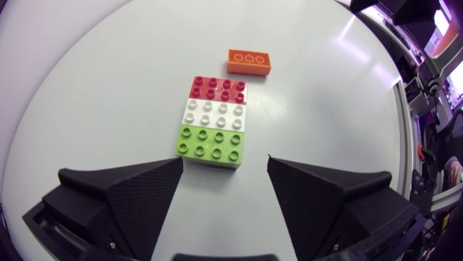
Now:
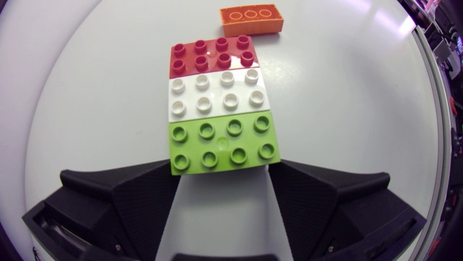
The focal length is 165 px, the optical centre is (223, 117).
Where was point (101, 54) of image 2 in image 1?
[126, 54]
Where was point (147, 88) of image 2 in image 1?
[163, 93]
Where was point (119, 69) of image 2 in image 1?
[141, 72]
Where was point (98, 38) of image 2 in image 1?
[125, 39]
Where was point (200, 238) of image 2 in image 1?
[178, 208]
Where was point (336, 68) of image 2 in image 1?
[303, 108]
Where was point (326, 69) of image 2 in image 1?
[294, 108]
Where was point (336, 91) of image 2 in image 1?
[298, 124]
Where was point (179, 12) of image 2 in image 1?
[197, 41]
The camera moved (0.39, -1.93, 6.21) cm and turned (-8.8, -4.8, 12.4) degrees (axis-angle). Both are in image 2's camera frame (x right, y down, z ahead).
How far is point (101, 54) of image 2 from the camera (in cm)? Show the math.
In image 1: (126, 54)
Lens distortion: too large to triangulate
Depth by eye ≈ 19.2 cm
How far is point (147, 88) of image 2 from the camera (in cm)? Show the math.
In image 1: (163, 93)
Lens distortion: too large to triangulate
Depth by eye ≈ 15.7 cm
